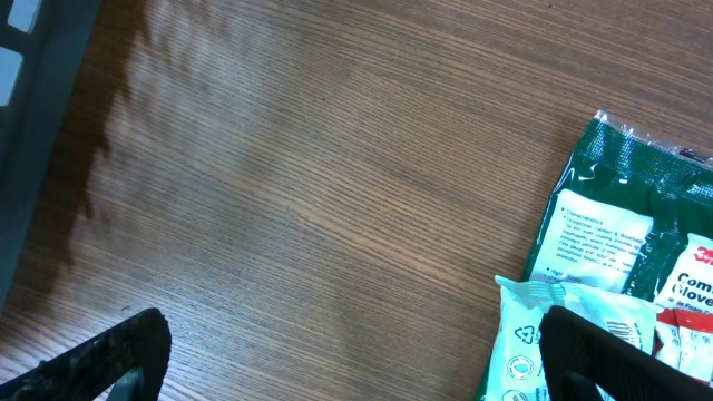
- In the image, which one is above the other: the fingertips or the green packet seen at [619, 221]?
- The green packet seen at [619, 221]
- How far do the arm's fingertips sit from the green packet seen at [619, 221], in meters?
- Roughly 0.182 m
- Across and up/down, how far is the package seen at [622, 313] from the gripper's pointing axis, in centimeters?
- Right by 13.7 cm and down by 6.1 cm
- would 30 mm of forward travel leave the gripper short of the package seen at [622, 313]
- Yes
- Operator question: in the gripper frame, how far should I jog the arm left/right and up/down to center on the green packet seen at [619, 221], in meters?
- Right by 0.147 m and down by 0.026 m
